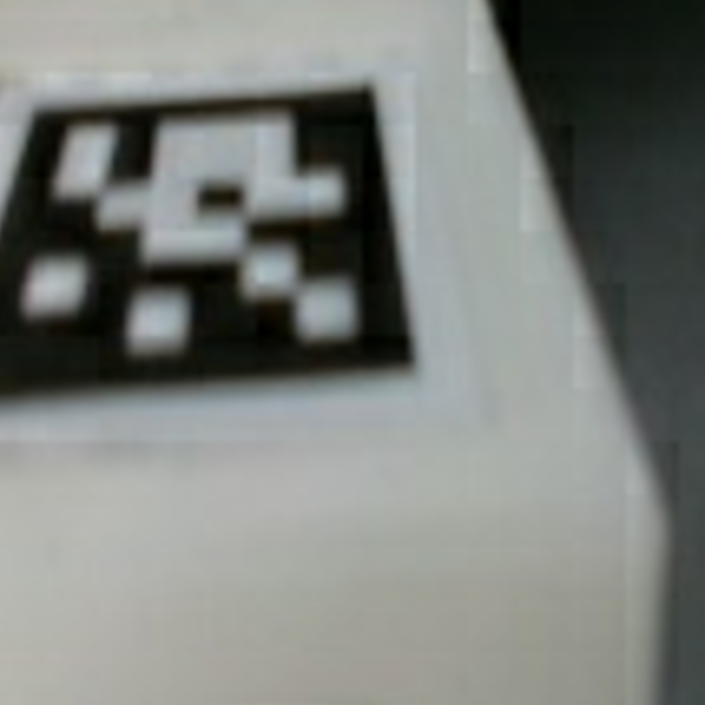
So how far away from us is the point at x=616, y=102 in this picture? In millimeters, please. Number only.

84

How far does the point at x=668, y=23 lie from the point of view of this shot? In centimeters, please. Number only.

8

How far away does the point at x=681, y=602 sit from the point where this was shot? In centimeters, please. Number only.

10

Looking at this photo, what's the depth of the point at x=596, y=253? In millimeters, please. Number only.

88

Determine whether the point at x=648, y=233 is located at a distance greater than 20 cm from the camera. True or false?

false

